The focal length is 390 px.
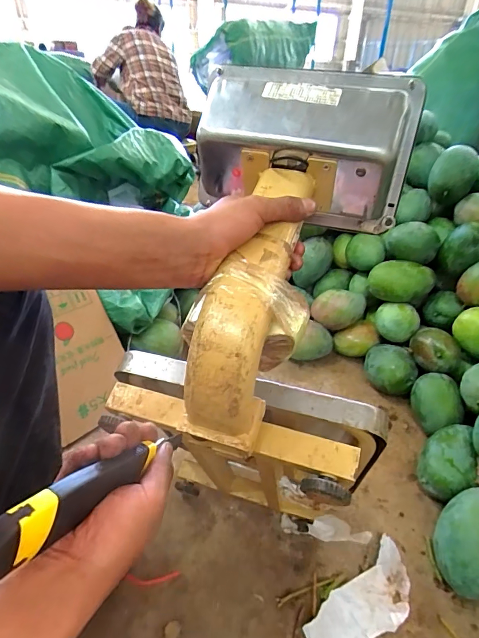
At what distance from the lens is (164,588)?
54.0 centimetres

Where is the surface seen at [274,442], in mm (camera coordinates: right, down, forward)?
(33, 115, 361)

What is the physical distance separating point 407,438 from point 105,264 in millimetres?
707

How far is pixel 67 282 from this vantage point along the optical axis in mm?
303

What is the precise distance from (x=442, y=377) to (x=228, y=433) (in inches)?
24.22

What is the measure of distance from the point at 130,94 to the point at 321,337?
194.1 centimetres

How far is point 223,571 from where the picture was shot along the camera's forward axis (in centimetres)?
56.4

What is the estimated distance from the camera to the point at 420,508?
0.652m

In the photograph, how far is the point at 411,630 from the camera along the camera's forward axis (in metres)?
0.511

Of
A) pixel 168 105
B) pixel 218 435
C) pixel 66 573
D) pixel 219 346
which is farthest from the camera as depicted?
pixel 168 105

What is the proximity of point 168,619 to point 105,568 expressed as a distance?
1.231ft

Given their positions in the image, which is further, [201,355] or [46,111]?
[46,111]

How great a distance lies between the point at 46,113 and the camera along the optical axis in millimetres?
866

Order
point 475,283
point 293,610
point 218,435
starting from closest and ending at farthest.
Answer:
point 218,435 < point 293,610 < point 475,283

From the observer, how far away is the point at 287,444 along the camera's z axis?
360 mm

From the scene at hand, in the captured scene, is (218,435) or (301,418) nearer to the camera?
(218,435)

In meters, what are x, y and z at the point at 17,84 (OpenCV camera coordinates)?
(-0.499, -0.528, 0.870)

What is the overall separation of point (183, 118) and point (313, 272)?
1.591m

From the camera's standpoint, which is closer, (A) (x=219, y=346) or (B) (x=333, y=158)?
(A) (x=219, y=346)

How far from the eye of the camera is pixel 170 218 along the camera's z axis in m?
0.318

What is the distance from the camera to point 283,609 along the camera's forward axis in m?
0.525

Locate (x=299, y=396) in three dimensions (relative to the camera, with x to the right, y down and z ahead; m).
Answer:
(0.060, 0.077, 0.384)

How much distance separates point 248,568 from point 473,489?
0.356 metres
